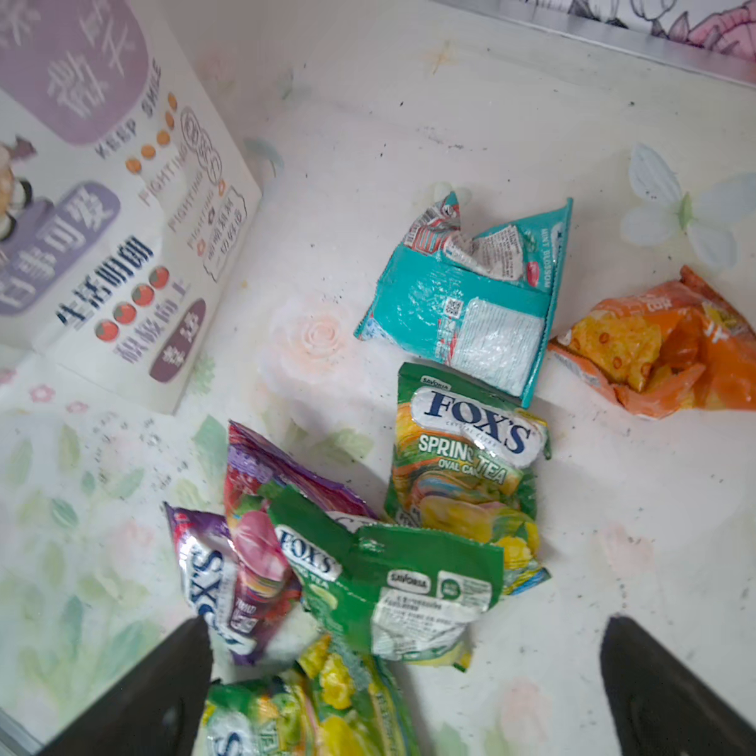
* **the green packet located at (x=395, y=586) estimated length:** 0.103 m
* **width of the green packet located at (x=395, y=586) in scene:** 0.071 m
* **far object the green packet located at (x=395, y=586) vs the orange packet located at (x=664, y=348):** The orange packet
